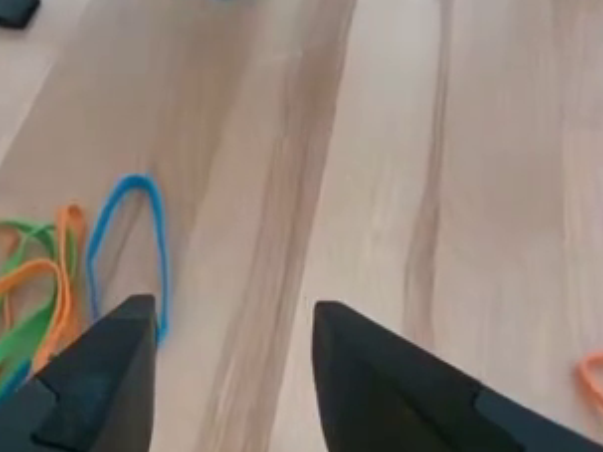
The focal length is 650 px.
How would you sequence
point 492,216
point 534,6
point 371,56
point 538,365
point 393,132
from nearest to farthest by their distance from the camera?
point 538,365 < point 492,216 < point 393,132 < point 371,56 < point 534,6

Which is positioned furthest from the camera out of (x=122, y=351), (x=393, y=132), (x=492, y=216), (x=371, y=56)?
(x=371, y=56)

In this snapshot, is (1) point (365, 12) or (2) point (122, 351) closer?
(2) point (122, 351)

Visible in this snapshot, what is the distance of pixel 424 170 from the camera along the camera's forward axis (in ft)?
0.911

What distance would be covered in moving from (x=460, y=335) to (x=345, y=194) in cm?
7.0

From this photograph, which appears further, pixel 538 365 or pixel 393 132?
pixel 393 132

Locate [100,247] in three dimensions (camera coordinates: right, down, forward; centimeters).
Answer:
(-8.0, 0.9, 24.8)

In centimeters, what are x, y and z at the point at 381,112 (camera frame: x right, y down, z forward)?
(3.4, -5.0, 29.4)

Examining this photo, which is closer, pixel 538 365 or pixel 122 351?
pixel 122 351

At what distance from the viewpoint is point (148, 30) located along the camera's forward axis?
317 millimetres

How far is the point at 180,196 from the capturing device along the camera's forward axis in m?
0.264

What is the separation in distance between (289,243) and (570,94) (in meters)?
0.146

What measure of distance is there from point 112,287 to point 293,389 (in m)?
0.077

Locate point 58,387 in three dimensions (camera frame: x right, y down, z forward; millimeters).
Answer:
(-27, 18, 68)

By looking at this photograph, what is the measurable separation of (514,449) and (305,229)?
0.195m

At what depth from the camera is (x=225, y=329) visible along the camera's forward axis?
23.3cm

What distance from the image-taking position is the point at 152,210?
0.258 m

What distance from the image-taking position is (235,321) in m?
0.235

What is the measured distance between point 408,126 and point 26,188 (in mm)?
168

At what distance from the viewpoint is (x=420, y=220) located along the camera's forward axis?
265mm

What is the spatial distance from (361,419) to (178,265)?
6.62 inches

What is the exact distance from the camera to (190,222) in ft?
0.844

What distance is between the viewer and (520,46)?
0.321 meters
